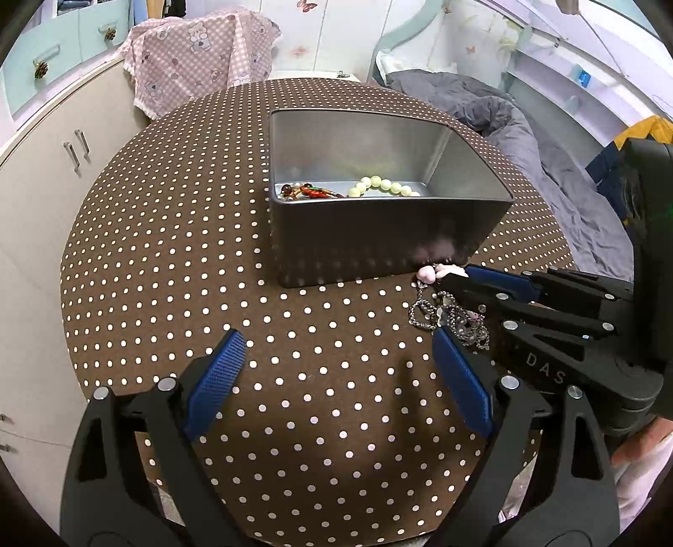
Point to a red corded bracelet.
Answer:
(311, 191)

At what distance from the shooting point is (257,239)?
0.17 m

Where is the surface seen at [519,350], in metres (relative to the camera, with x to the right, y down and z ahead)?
(0.072, 0.031, 0.081)

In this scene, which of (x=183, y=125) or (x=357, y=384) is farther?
(x=183, y=125)

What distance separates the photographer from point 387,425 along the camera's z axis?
4.60 inches

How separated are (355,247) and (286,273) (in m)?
0.04

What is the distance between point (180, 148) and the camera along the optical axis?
211 millimetres

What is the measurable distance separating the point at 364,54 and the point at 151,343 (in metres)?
1.85

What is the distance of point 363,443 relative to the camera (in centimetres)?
11.0

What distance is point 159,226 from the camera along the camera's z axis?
0.519ft

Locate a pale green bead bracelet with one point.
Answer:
(381, 184)

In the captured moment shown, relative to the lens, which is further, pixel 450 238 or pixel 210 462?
pixel 450 238

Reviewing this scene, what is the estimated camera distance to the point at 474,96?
97.3 cm

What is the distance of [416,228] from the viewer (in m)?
0.13

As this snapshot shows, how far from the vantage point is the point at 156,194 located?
174 mm

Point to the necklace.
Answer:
[425,314]

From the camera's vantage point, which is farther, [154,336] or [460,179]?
[460,179]

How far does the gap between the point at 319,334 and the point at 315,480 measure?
80 mm

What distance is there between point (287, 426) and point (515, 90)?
2.45 meters

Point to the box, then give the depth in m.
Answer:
(390,119), 0.160 m

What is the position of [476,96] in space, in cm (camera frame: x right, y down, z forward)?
(73.1, -90.5, 97.7)
